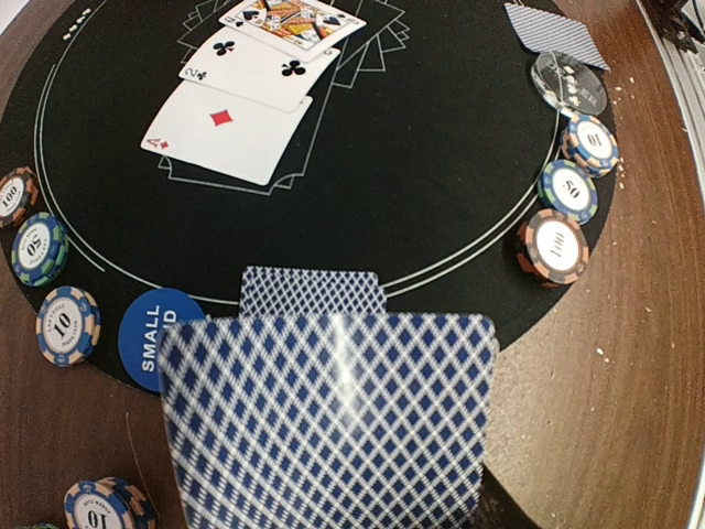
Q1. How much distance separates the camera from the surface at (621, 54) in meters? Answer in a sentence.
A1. I'd say 0.246 metres.

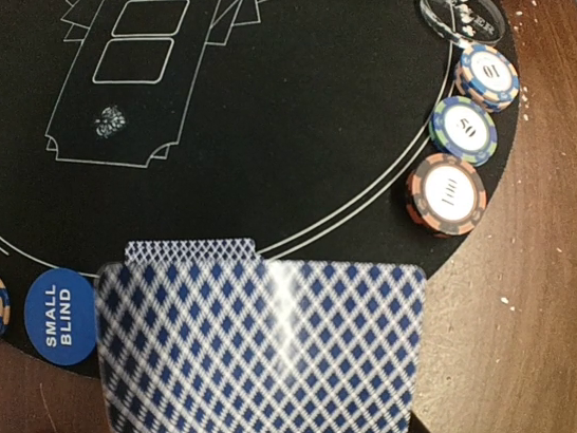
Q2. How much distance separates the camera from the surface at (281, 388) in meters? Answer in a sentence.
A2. I'd say 0.057 metres.

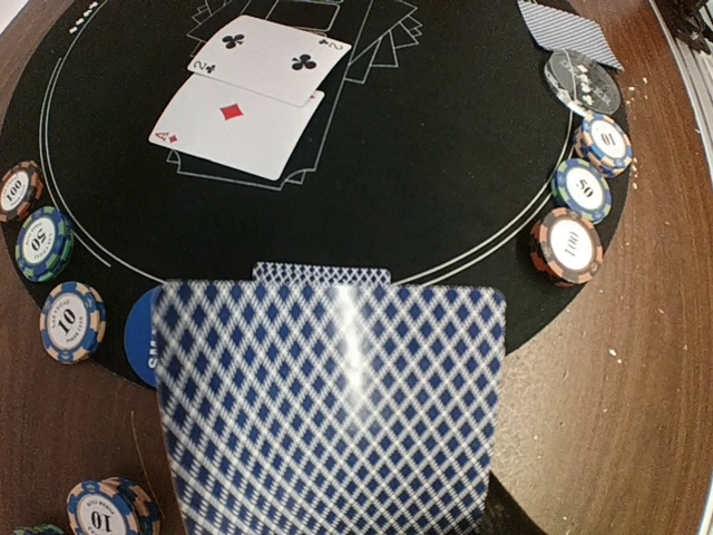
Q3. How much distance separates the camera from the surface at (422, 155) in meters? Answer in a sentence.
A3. I'd say 0.187 metres.

